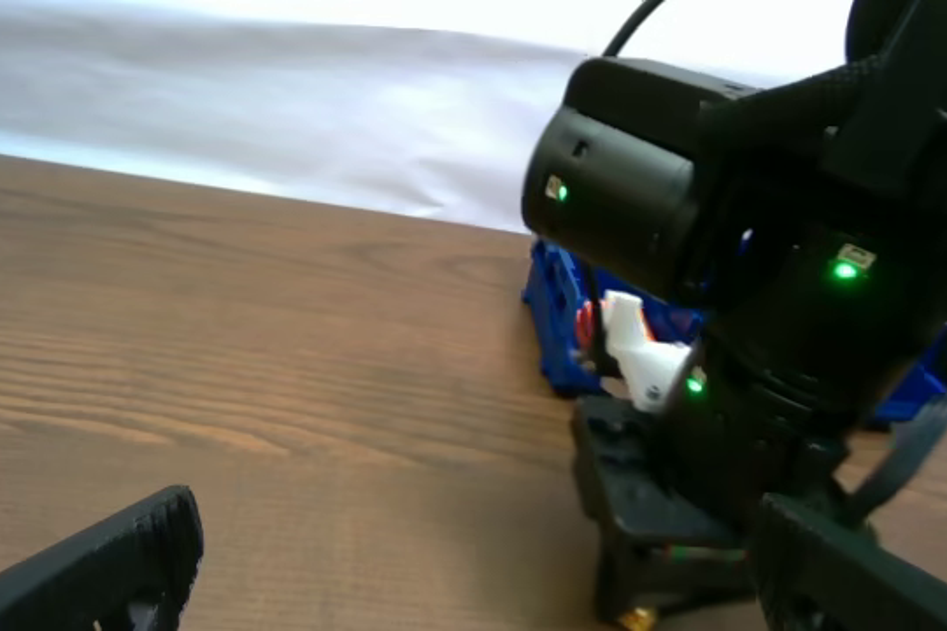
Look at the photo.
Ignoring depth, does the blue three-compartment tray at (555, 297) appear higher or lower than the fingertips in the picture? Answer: Higher.
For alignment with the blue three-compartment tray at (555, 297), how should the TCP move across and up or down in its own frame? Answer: 0.047 metres right, 0.099 metres down.
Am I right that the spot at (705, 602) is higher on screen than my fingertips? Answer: No.
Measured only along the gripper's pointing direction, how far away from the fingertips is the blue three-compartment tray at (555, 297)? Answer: About 0.313 metres.
